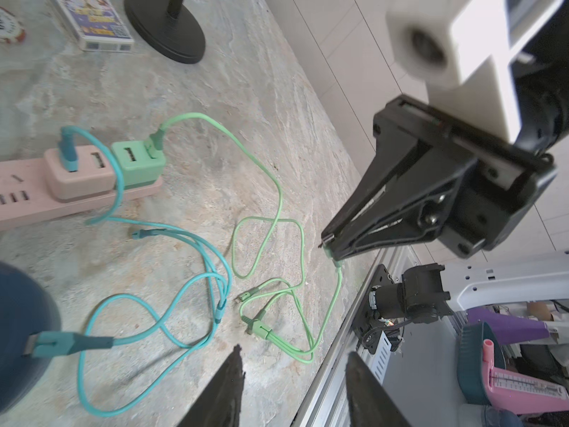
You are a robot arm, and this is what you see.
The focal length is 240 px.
- the pink power strip at 21,203 side relative to gripper (left/right): left
- approach-axis distance from fingertips to the pink power strip at 21,203: 0.110 meters
- vertical aim offset for the pink power strip at 21,203, gripper frame: up 0.018 meters
